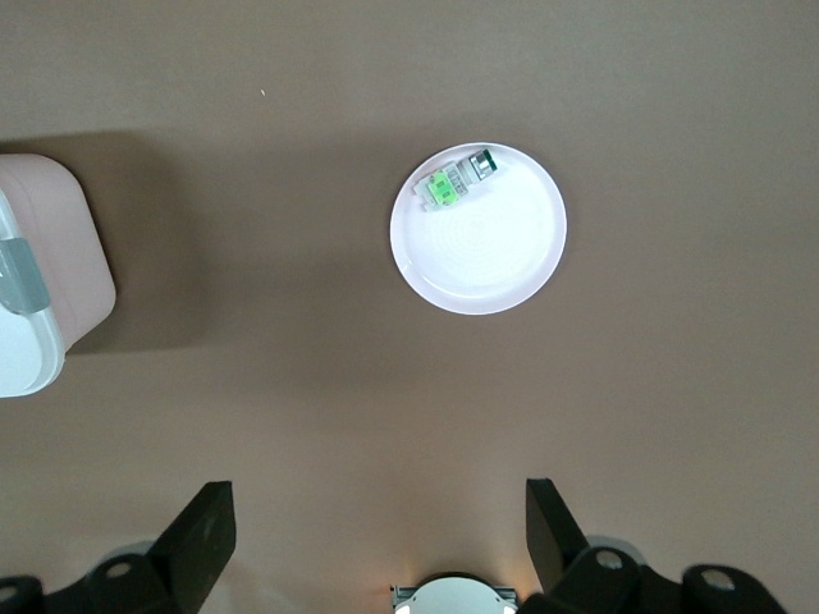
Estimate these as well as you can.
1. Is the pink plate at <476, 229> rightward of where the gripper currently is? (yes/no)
Yes.
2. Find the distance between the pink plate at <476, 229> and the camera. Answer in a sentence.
Measured from the camera, the pink plate at <476, 229> is 0.537m away.
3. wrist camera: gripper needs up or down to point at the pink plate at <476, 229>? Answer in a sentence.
As shown by the wrist cam, the gripper reaches the pink plate at <476, 229> in aim by moving up.
